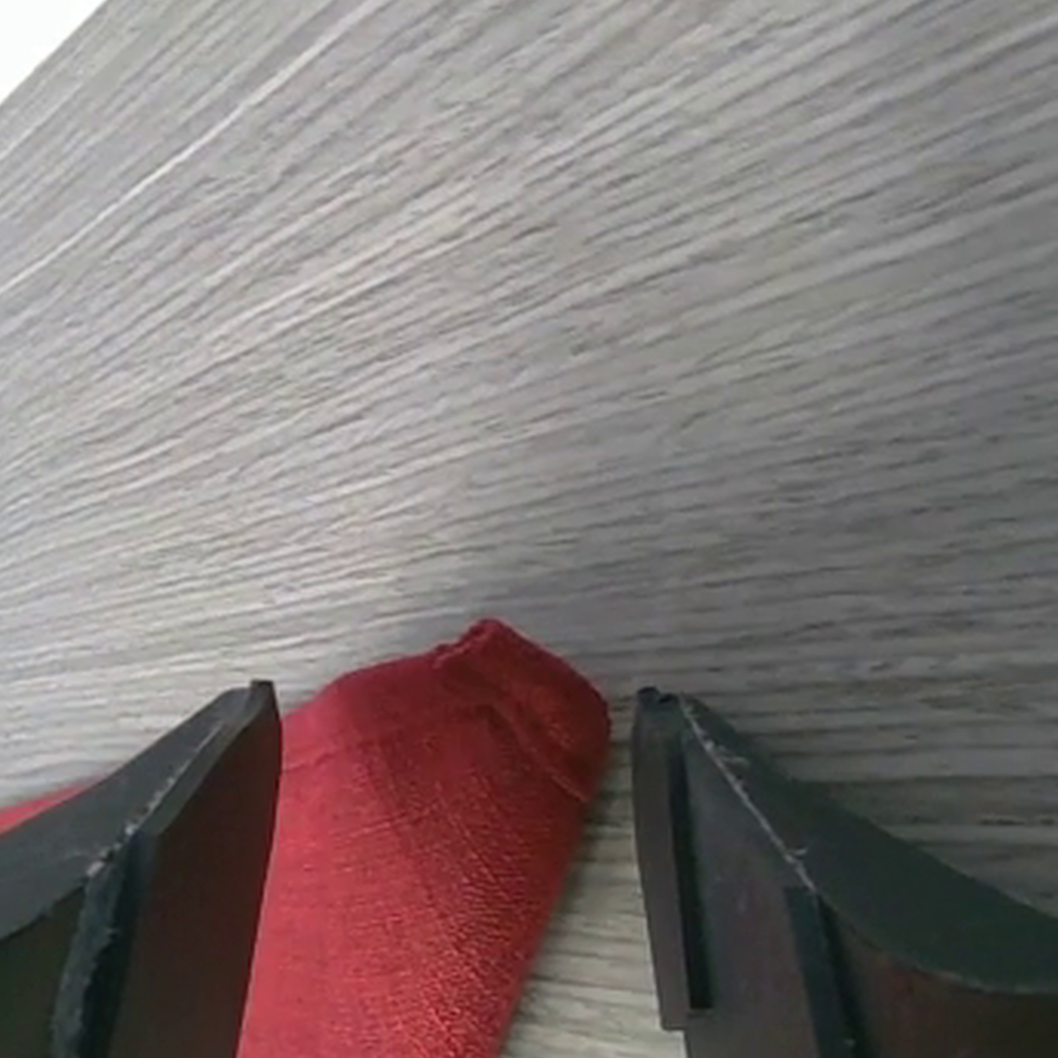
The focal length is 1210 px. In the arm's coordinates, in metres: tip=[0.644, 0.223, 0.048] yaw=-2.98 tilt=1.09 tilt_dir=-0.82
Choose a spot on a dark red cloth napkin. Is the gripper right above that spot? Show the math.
Dark red cloth napkin: at (446, 771)
Spot straight below the gripper: (457, 722)
Error right in the picture ≈ -0.003 m
Error up in the picture ≈ -0.007 m
Picture right, in the arm's axes = (cos(yaw), sin(yaw)) = (cos(-2.98), sin(-2.98)) = (-0.987, -0.161)
Picture up, in the arm's axes = (-sin(yaw), cos(yaw)) = (0.161, -0.987)
Move = error right * picture right + error up * picture up = -0.003 * (-0.987, -0.161) + (-0.007) * (0.161, -0.987) = (0.002, 0.007) m
Target = tip + move = (0.644, 0.223) + (0.002, 0.007) = (0.646, 0.230) m
Length of the move = sqrt(0.002^2 + 0.007^2) = 0.007 m
Lined up (within 0.02 m)? 0.007 < 0.02, so yes
